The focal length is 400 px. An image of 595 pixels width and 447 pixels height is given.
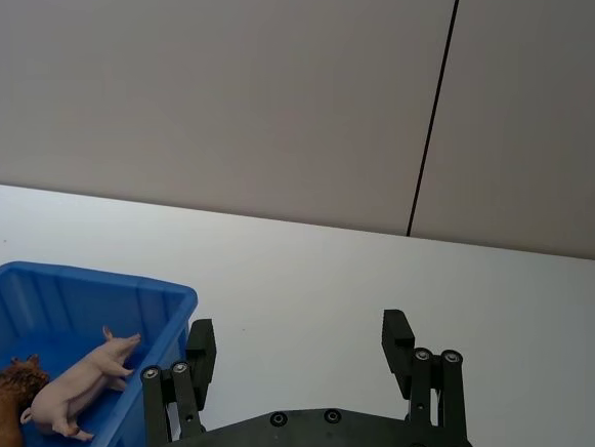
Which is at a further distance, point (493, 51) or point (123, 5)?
point (123, 5)

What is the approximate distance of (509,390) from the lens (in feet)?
1.131

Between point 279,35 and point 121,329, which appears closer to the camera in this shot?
point 121,329

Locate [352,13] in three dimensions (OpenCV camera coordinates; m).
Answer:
(0.059, -0.224, 0.430)

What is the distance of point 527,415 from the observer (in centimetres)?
32.5

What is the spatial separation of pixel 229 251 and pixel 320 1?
0.299 meters

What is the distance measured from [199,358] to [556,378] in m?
0.346

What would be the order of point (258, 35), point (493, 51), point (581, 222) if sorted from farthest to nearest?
point (581, 222) > point (258, 35) > point (493, 51)

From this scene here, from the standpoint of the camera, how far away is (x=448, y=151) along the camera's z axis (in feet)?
1.586

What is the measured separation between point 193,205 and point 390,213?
280mm

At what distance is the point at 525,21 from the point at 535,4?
15mm

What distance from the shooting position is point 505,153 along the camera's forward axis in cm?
47.1

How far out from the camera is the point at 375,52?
1.461 ft

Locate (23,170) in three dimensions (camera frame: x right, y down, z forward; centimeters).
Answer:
(-42.2, -8.1, 60.4)

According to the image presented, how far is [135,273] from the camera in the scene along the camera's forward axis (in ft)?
1.475

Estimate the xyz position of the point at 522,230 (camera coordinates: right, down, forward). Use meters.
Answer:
(0.286, 0.008, 0.516)

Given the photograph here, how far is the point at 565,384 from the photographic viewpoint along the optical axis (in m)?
0.353

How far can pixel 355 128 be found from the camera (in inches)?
19.30

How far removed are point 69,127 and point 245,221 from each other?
0.928 ft

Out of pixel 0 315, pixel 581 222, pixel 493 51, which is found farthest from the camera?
pixel 581 222

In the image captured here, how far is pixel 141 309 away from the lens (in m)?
0.334

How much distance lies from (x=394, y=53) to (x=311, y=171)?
0.561ft

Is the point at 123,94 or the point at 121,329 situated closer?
the point at 121,329
